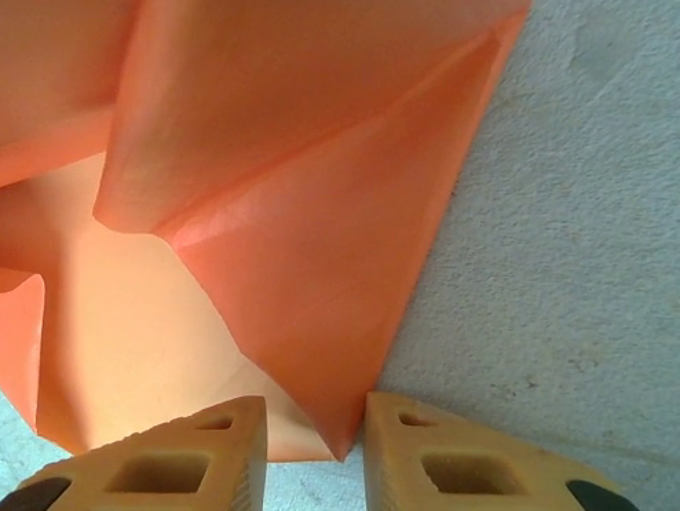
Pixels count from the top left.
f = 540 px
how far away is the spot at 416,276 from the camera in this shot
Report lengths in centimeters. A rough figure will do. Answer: Roughly 8 cm from the viewpoint.
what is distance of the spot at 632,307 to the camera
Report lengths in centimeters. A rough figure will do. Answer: 7 cm from the camera.
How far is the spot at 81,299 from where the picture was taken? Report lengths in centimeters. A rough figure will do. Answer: Looks like 11 cm.
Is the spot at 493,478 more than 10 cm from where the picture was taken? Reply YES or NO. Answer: NO.
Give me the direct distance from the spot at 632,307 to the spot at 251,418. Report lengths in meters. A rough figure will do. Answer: Around 0.06 m, point to point.
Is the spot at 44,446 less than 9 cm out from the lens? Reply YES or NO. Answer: NO.
